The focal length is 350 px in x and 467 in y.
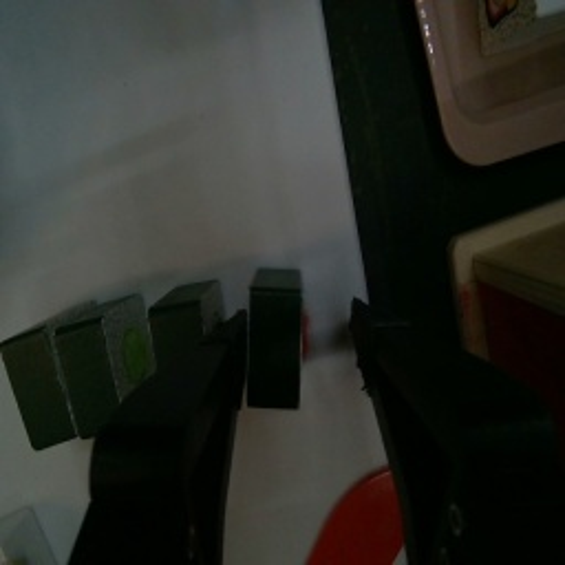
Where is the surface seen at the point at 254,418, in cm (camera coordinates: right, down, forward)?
(-1.4, 5.2, 17.9)

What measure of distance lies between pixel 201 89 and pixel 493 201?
0.475ft

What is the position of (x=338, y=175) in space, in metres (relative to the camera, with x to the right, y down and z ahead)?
(0.027, -0.039, 0.166)

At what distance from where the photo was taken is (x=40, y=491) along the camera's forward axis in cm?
18.8

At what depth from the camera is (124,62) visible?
0.165m

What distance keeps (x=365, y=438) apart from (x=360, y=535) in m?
0.040

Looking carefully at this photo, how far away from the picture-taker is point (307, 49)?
16.1cm

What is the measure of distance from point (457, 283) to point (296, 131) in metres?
0.094

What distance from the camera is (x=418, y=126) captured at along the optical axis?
0.533 feet

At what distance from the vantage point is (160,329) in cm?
14.1

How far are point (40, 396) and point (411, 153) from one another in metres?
0.187

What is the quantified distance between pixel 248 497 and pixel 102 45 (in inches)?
7.29

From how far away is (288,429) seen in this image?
0.587 feet

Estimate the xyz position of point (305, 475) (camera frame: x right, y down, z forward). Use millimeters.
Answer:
(12, 75, 181)

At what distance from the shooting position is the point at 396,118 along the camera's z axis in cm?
16.3

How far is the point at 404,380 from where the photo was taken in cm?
9.7

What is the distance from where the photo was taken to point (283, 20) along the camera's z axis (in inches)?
6.31
